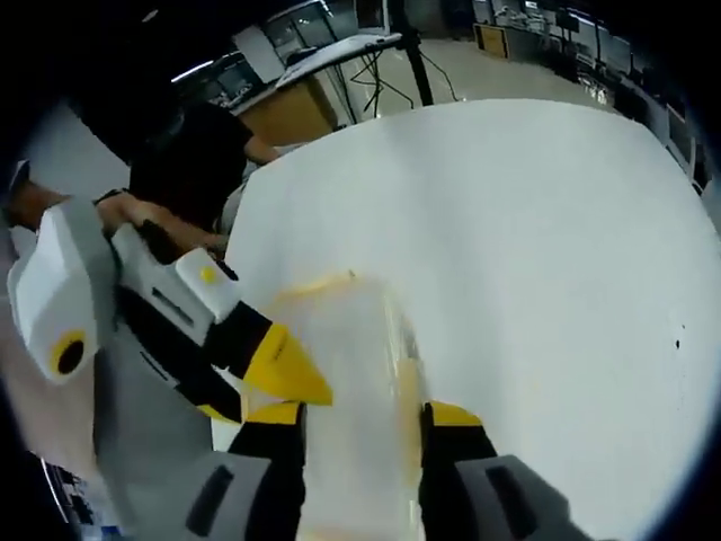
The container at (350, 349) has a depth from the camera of 0.203 m.
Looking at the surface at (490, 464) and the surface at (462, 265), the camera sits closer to the surface at (490, 464).
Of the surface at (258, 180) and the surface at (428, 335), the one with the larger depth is the surface at (258, 180).
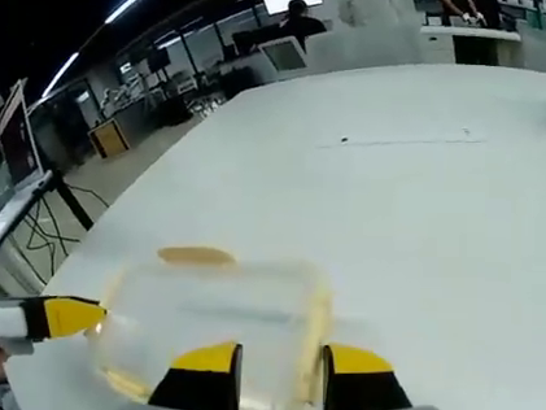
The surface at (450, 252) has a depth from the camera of 0.208 m.
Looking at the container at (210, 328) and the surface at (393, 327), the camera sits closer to the surface at (393, 327).
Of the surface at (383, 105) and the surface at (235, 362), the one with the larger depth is the surface at (383, 105).
